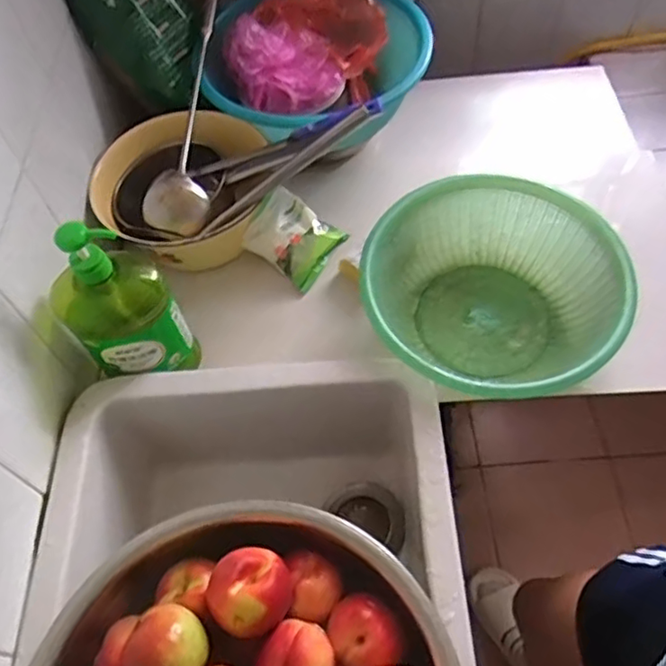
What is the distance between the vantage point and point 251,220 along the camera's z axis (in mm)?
813

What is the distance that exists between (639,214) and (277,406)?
65.3cm

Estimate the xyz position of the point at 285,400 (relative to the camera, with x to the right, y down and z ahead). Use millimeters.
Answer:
(-54, 76, 709)

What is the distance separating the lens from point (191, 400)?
0.701m

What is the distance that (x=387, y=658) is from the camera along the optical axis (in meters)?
0.561

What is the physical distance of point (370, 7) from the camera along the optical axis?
3.069 ft

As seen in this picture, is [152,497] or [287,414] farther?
[152,497]

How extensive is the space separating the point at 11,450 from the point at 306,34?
2.347ft

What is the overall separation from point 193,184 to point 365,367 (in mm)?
326

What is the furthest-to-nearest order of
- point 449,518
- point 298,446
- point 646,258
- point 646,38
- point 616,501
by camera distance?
point 616,501 → point 646,38 → point 646,258 → point 298,446 → point 449,518

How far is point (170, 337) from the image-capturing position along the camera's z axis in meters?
0.722

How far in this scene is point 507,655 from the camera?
116.8 cm

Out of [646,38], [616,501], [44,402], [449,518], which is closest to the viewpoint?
[449,518]

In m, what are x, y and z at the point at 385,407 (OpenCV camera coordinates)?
(0.061, 0.086, 0.724)

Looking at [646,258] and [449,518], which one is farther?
[646,258]

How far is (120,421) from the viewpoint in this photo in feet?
2.355

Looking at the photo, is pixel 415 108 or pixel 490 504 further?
pixel 490 504

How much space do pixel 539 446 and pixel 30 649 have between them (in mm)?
1103

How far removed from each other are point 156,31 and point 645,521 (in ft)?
4.375

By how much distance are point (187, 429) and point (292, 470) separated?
0.216 m

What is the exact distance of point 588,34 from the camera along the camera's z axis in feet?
3.845

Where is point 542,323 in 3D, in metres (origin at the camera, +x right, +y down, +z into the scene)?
(0.265, -0.012, 0.788)

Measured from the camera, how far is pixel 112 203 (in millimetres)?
806
